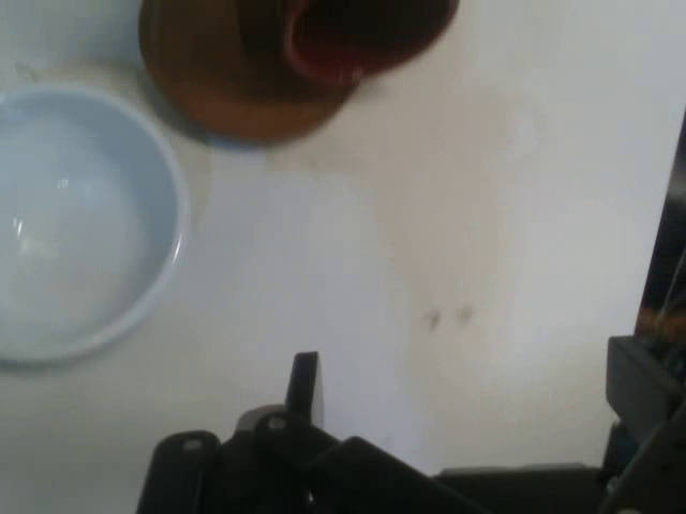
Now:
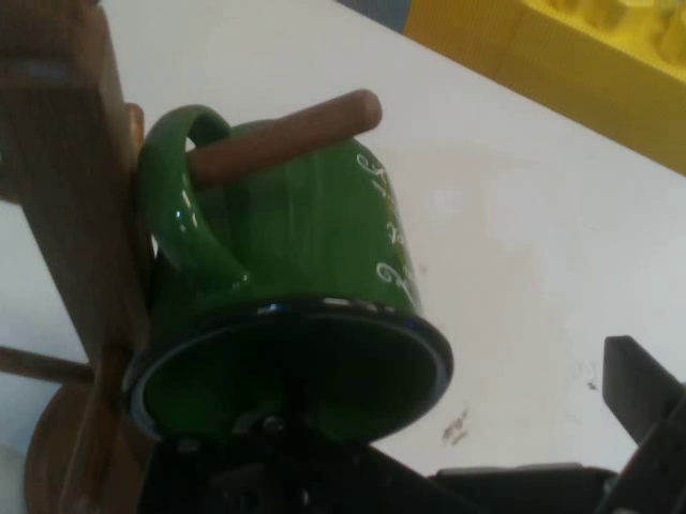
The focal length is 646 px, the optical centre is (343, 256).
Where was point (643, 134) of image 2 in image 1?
out of view
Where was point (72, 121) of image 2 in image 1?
out of view
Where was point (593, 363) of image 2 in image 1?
out of view
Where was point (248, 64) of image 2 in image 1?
out of view
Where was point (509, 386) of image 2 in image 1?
out of view
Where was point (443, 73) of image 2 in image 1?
out of view
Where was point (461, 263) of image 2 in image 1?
out of view
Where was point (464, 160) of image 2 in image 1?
out of view
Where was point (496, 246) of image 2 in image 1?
out of view
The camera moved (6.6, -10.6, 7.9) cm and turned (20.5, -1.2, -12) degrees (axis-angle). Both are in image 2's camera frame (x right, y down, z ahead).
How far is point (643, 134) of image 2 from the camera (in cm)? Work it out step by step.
Same point in image 1: out of view, so can't triangulate
Estimated depth ≈ 91.4 cm
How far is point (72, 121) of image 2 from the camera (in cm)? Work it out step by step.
Same point in image 1: out of view, so can't triangulate
Estimated depth ≈ 12.3 cm
